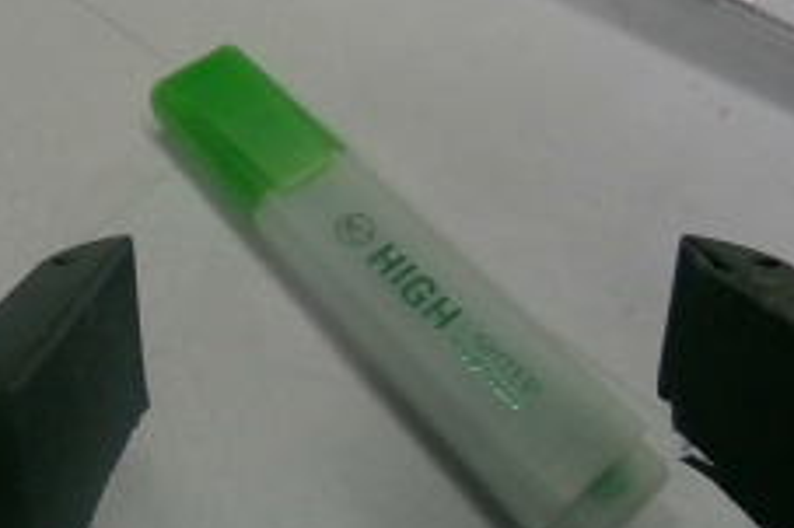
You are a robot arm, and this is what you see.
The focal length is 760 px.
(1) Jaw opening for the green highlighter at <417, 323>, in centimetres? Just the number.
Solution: 2.5
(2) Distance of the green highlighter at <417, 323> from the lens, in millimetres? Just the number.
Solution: 129
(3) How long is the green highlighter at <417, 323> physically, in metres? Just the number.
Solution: 0.120
